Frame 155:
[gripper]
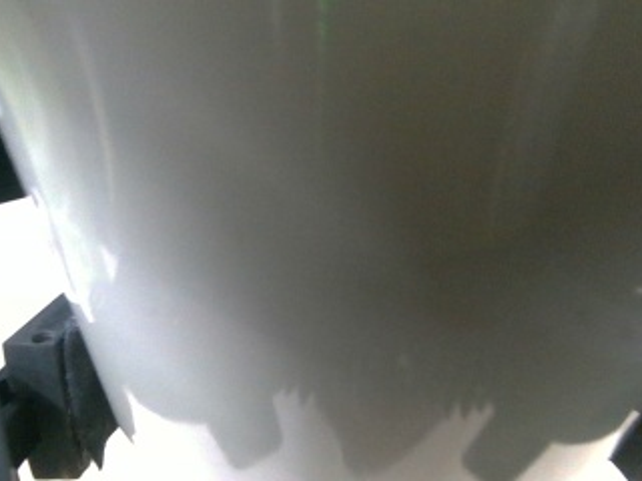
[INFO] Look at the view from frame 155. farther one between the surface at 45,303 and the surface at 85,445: surface at 45,303
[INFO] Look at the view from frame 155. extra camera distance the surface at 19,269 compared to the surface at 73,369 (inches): 10.4
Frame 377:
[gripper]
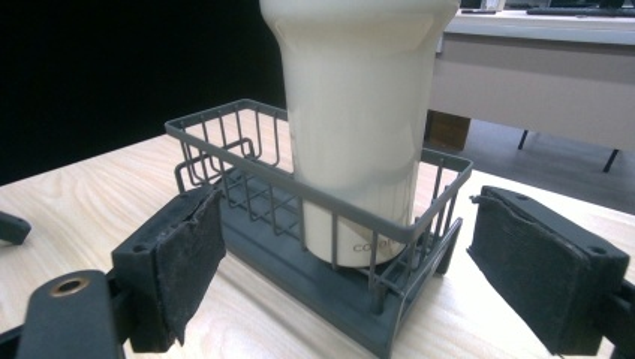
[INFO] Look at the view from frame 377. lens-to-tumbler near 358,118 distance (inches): 6.2
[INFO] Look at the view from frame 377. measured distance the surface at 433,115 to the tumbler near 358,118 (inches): 80.1
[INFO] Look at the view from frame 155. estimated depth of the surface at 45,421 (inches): 2.6
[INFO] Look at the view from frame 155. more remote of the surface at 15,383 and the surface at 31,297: surface at 31,297
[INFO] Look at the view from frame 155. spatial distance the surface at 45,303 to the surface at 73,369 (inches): 11.1
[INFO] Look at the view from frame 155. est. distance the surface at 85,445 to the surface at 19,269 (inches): 13.0
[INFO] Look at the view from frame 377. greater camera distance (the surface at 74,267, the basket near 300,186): surface at 74,267
